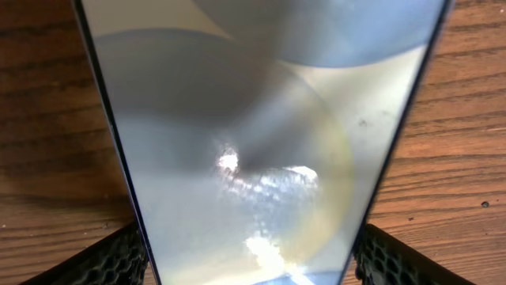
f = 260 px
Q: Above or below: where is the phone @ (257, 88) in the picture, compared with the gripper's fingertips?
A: Above.
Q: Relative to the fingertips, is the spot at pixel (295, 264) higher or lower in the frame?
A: Lower.
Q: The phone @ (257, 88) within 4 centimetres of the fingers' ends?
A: No.
